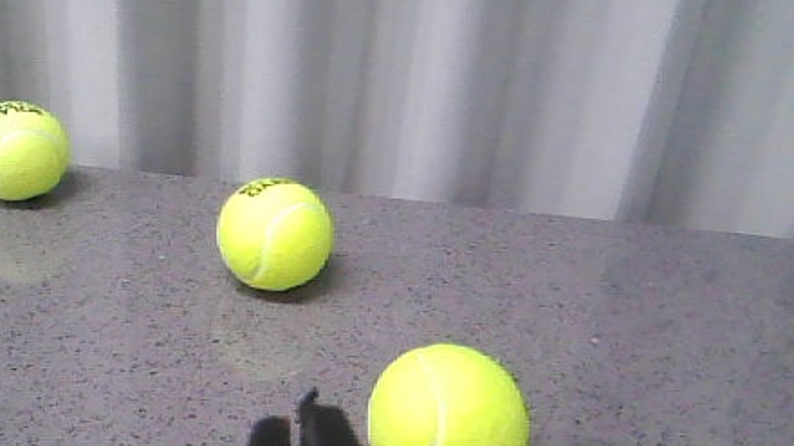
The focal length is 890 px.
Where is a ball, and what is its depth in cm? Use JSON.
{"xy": [448, 423], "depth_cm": 35.3}
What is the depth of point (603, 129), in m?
0.66
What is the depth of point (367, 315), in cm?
51.5
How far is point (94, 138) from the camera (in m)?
0.69
